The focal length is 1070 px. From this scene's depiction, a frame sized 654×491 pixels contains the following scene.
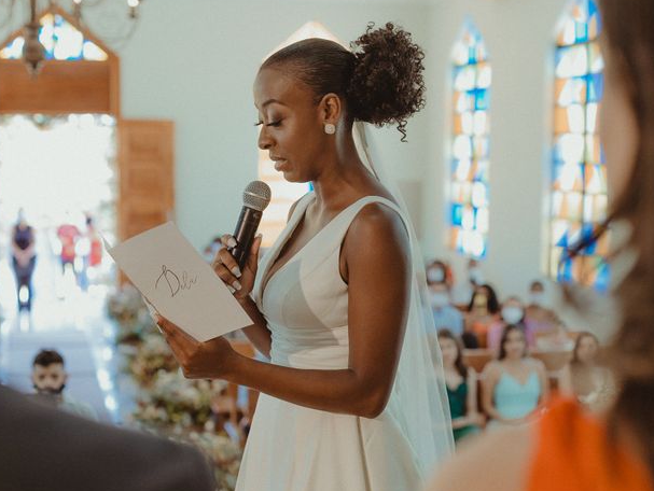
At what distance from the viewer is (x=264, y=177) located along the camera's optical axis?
16.2 meters

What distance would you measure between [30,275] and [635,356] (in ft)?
51.0

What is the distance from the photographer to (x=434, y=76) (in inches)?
640

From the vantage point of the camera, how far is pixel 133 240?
2.14 meters

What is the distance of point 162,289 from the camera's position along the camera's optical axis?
2.15 m

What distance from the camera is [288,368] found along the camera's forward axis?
2199 millimetres

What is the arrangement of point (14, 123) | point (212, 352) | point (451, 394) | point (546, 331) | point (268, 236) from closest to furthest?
point (212, 352)
point (451, 394)
point (546, 331)
point (268, 236)
point (14, 123)

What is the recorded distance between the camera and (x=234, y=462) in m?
4.21

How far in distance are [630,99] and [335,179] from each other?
1671 mm

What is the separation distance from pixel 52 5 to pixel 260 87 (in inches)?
161

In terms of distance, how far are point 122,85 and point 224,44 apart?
1.62 m

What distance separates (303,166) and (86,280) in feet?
55.6

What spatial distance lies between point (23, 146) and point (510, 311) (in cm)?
1523

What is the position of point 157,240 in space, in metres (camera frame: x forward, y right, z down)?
(2.19, -0.35, -0.01)

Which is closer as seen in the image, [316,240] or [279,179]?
[316,240]

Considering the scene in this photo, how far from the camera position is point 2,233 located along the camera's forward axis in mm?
22775

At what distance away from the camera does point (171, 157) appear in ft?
50.9

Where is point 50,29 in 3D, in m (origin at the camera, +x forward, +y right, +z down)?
(15.36, -3.96, -3.09)

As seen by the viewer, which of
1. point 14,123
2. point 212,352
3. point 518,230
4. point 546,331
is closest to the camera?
point 212,352

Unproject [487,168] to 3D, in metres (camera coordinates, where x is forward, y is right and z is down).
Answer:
(14.57, 2.18, -1.05)

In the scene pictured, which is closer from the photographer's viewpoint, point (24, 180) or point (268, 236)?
point (268, 236)

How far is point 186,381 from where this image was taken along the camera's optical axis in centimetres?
554

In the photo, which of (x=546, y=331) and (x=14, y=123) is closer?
(x=546, y=331)
